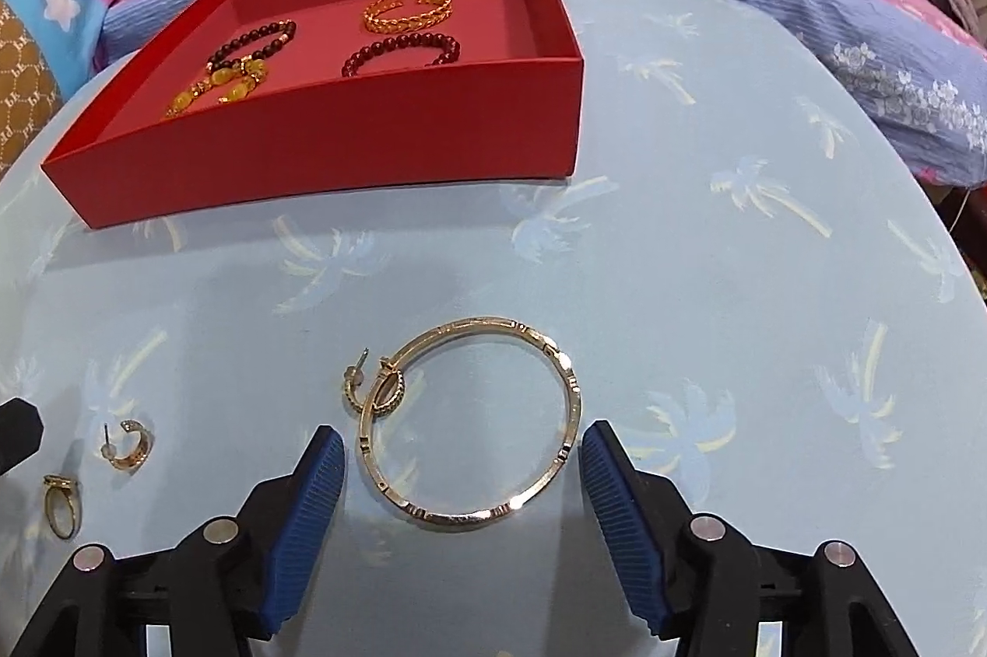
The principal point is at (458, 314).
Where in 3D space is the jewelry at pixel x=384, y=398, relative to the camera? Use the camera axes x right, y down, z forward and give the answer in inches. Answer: -0.9, 0.9, 5.3
